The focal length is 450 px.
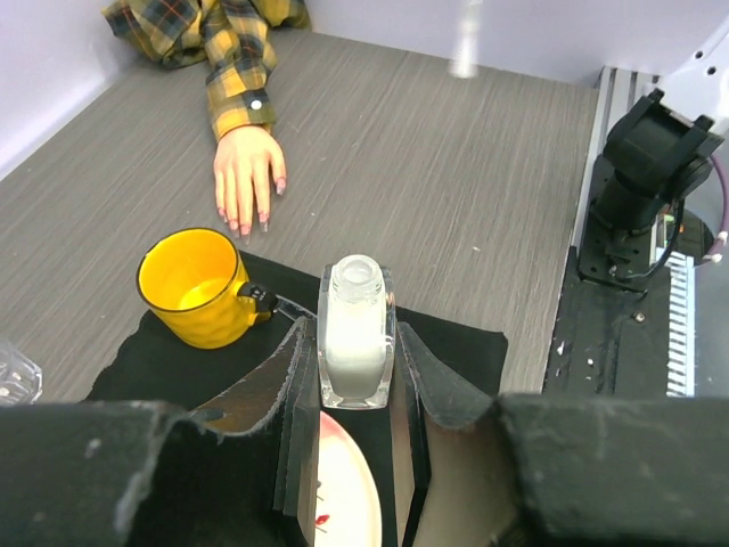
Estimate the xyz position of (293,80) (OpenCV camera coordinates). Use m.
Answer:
(-0.110, -0.298, 0.679)

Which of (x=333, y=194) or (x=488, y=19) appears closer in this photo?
(x=333, y=194)

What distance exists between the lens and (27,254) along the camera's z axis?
0.51 m

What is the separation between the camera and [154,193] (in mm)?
556

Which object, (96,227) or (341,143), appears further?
(341,143)

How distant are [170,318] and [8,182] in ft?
1.30

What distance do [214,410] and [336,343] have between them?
41 mm

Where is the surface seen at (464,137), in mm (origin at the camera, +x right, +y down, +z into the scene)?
(133, -186, 600)

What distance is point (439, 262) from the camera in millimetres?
488

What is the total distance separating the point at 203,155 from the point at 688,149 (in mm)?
538

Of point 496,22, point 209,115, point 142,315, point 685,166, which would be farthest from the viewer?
point 496,22

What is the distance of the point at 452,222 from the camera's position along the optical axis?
1.700 feet

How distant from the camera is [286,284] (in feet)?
1.53

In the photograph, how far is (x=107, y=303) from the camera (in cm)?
46.9

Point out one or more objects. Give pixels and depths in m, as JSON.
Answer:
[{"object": "plaid sleeve", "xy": [239, 104], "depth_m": 0.576}]

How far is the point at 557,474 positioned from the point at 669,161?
1.481 ft

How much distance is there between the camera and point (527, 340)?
0.43m

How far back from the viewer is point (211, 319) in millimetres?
382
